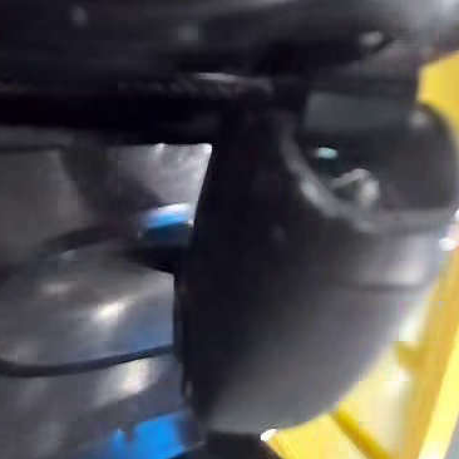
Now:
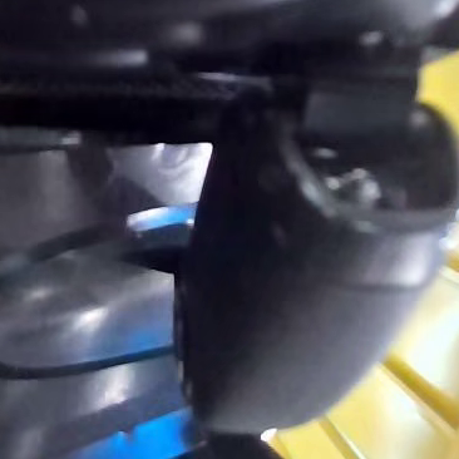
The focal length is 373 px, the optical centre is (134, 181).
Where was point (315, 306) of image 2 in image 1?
on the gripper
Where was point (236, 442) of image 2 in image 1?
on the gripper
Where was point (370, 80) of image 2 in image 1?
on the gripper
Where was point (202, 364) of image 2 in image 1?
on the gripper
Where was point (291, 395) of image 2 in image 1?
on the gripper
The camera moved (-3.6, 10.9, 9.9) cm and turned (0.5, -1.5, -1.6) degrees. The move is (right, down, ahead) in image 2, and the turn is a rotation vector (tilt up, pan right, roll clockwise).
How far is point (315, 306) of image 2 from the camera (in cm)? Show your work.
Same point in image 1: it moves with the camera, so can't triangulate
Depth ≈ 5.3 cm
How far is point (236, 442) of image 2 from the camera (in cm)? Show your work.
Same point in image 1: it moves with the camera, so can't triangulate
Depth ≈ 9.5 cm
